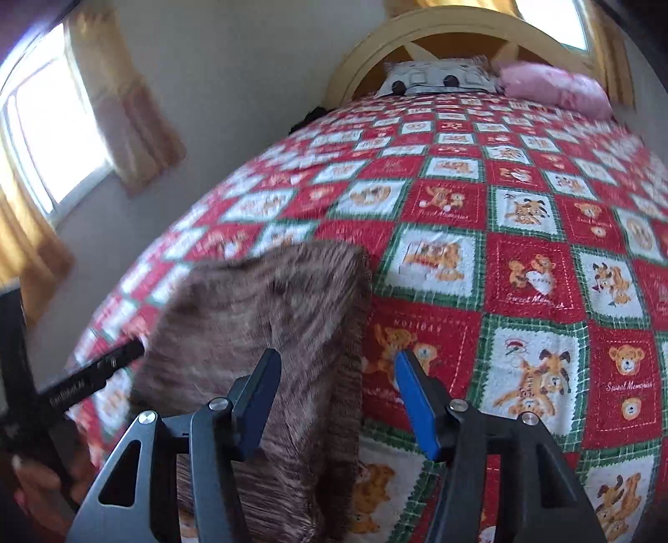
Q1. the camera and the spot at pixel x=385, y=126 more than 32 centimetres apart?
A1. yep

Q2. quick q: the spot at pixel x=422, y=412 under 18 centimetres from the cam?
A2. yep

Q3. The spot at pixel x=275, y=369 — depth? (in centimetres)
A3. 10.5 centimetres, roughly.

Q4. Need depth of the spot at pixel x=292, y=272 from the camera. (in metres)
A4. 0.191 metres from the camera.

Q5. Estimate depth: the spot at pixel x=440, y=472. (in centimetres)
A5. I'd say 10.5 centimetres.

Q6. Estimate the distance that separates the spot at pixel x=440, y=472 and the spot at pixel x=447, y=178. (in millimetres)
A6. Close to 316 millimetres.

